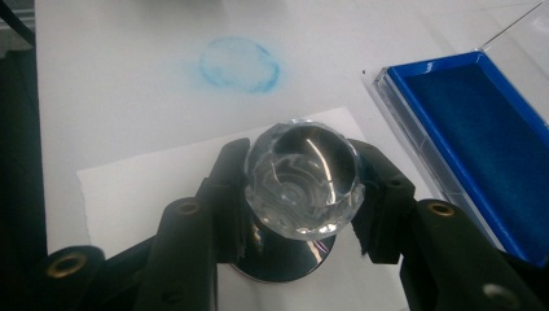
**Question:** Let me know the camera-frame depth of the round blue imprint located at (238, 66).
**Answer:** The depth is 172 mm.

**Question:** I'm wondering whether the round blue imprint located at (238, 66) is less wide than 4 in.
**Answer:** Yes.

